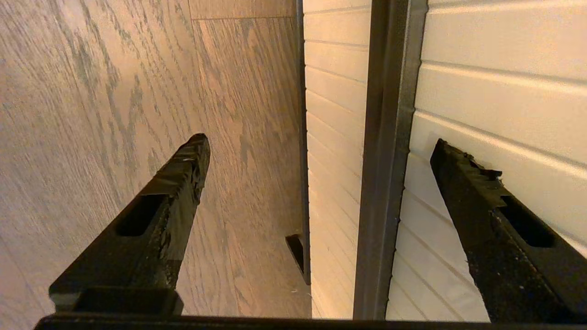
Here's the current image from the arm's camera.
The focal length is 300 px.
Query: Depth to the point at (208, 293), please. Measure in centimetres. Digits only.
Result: 49.4
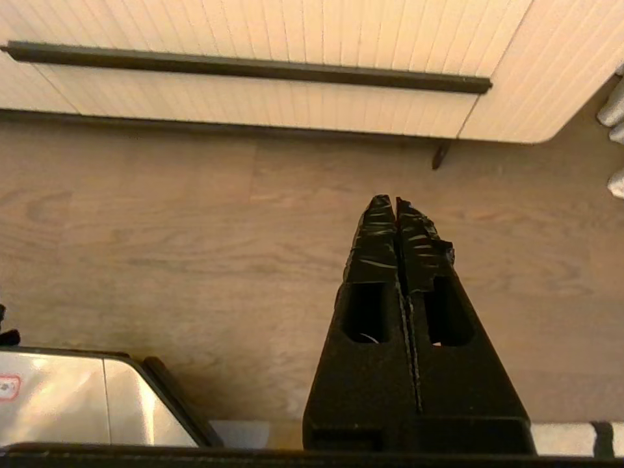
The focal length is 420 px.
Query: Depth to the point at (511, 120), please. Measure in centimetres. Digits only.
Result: 59.6
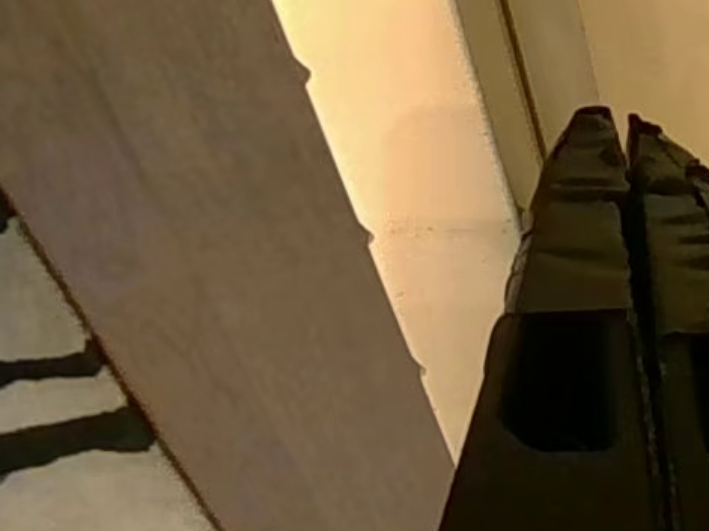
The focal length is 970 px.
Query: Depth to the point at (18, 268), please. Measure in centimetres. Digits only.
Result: 66.0
